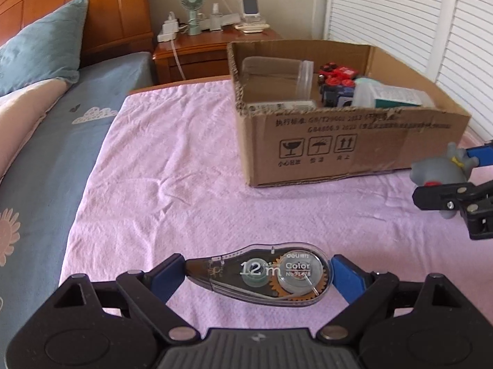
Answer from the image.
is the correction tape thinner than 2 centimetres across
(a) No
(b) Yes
a
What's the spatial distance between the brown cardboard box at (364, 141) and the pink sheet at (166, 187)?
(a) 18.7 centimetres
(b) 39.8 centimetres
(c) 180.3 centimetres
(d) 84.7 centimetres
a
